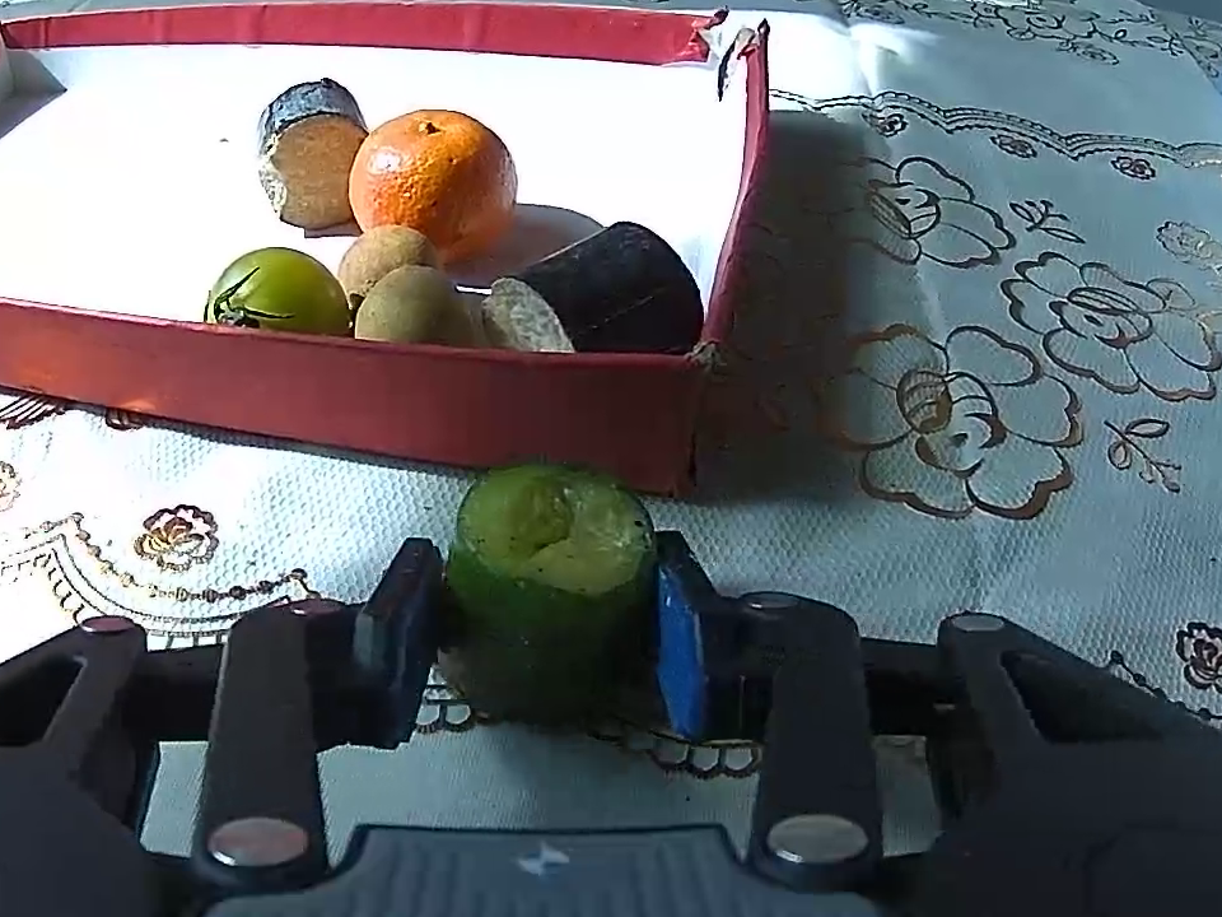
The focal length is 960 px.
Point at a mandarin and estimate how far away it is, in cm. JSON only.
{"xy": [432, 172], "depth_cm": 23.5}
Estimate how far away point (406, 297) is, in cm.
19.6
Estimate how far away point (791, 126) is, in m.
0.326
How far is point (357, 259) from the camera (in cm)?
21.9
